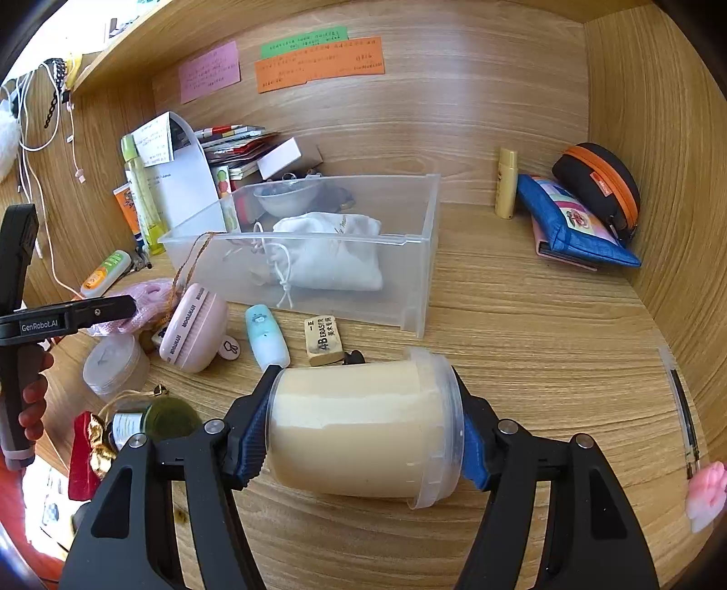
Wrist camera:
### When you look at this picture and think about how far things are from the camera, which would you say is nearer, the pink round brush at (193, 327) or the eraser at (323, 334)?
The pink round brush

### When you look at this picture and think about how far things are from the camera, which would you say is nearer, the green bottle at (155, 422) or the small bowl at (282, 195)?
The green bottle

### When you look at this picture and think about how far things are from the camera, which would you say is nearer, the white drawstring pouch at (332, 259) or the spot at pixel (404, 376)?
The spot at pixel (404, 376)

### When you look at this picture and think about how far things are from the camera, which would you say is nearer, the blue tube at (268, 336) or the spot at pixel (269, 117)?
The blue tube at (268, 336)

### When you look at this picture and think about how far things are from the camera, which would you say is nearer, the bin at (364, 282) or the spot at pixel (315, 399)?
The spot at pixel (315, 399)

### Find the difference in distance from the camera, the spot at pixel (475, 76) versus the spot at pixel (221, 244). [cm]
7.3 cm

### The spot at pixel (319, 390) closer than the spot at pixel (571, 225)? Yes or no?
Yes

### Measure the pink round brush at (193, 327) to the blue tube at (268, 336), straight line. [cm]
5.5 cm

